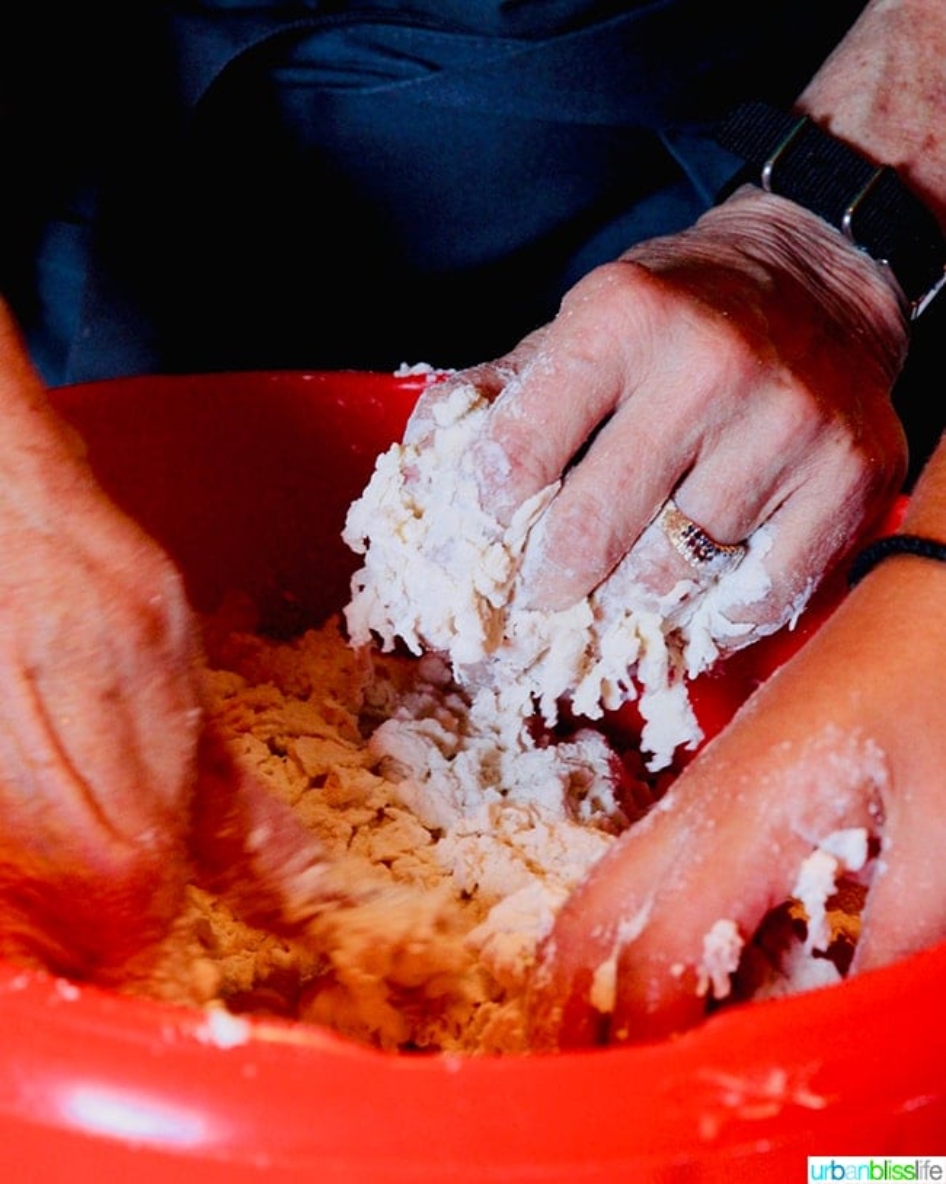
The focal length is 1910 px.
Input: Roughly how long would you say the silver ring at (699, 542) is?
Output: Around 21 millimeters, longest side.
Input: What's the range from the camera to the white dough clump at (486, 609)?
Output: 449 millimeters or so.
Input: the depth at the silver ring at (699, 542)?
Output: Estimated at 446 millimeters.
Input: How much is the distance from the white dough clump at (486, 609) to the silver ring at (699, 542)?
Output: 52 millimeters or so.
